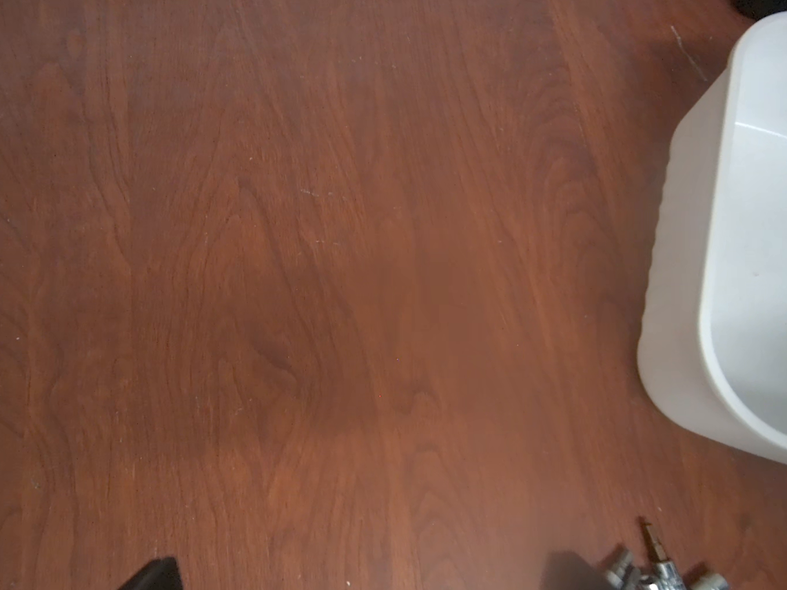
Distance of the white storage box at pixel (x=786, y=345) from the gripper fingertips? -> 0.322 meters.
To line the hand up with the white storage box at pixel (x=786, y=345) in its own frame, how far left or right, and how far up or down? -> Right 0.275 meters and down 0.028 meters.
